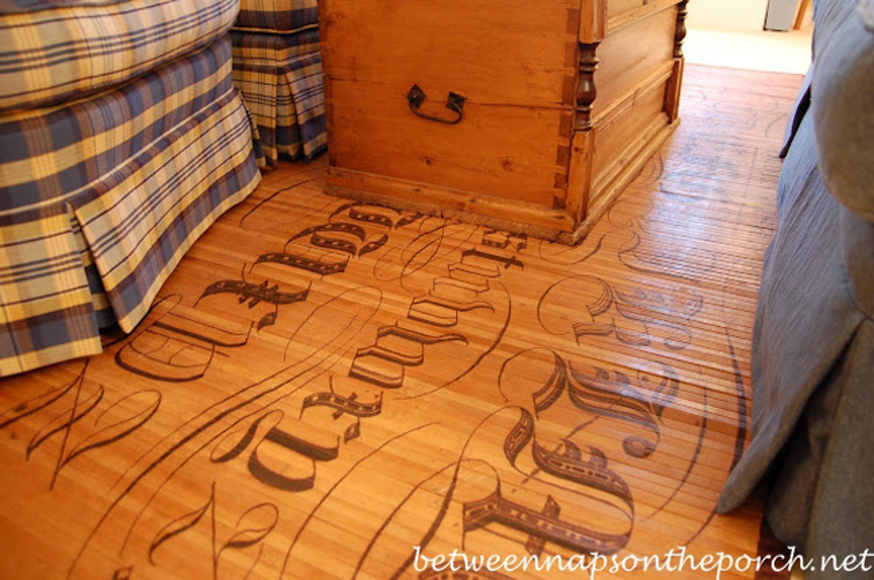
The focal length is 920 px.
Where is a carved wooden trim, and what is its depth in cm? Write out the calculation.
Pixel: (586, 86)
Opposite edges: (582, 129), (589, 45)
Span in the image = √((589 − 582)² + (129 − 45)²) = 84 px
Physical span ≈ 16.0 cm
Distance = focal length × physical span ÷ span in the image = 920 × 16.0 ÷ 84 = 175.2 cm
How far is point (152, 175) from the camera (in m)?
1.672
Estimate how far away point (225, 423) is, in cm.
136.7
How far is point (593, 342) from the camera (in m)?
1.546
